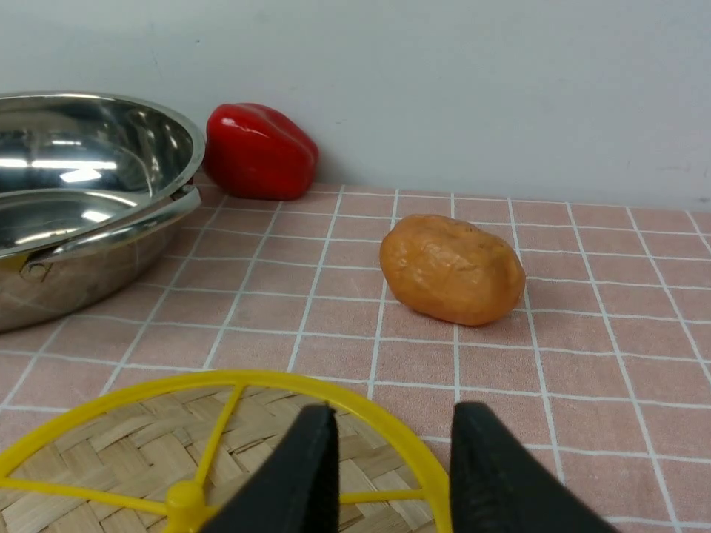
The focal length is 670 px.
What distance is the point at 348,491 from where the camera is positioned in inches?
10.79

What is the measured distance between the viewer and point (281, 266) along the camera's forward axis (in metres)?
0.45

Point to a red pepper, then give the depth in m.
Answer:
[260, 152], 0.500 m

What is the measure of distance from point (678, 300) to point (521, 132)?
0.18 m

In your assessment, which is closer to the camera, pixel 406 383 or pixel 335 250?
pixel 406 383

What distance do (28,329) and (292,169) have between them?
8.44 inches

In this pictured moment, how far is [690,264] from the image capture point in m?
0.46

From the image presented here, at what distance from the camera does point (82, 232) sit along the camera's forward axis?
0.35 metres

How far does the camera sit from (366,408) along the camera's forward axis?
0.32 meters

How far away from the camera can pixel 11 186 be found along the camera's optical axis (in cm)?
53.0

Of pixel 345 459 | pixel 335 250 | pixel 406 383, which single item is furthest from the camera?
pixel 335 250

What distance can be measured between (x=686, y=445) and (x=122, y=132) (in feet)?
1.40

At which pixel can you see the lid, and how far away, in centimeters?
(129, 437), 30.5 centimeters

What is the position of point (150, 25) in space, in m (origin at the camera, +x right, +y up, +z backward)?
(-0.151, 0.178, -0.507)

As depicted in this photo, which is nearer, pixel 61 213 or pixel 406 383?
pixel 406 383

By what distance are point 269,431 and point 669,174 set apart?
388 mm

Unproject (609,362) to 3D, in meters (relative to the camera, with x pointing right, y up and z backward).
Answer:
(0.140, -0.053, -0.366)

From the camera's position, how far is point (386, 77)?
0.51 meters

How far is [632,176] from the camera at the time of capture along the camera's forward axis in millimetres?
529
